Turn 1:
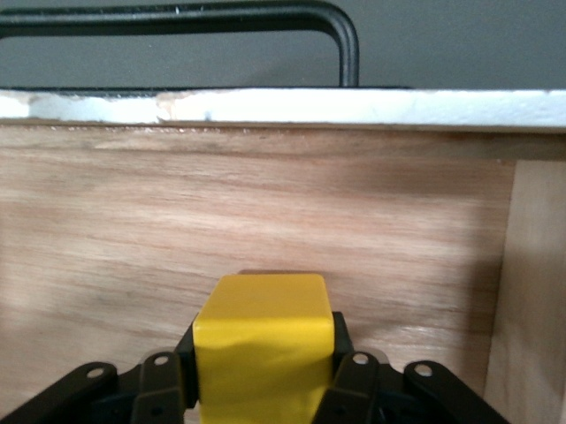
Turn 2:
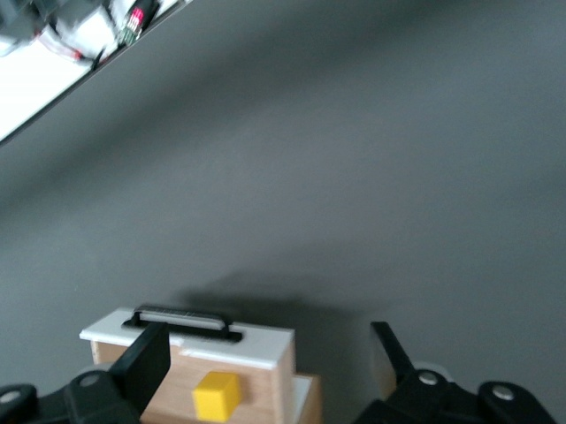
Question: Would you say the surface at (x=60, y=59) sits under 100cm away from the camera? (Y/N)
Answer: Y

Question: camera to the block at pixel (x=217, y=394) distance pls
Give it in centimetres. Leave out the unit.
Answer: 50.8

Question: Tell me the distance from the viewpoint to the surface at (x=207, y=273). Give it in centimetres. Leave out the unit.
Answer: 62.9

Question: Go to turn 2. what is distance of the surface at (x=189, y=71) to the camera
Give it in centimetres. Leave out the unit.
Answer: 54.2

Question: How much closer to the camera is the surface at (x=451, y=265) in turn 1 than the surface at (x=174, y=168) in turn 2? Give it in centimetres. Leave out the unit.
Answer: 42.0

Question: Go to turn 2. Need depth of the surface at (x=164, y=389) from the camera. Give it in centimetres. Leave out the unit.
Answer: 59.6

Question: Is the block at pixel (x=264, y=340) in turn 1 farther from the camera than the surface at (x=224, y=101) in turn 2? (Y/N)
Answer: N

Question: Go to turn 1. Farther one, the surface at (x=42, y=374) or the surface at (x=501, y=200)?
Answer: surface at (x=42, y=374)

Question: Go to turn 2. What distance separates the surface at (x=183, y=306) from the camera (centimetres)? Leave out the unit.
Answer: 66.4

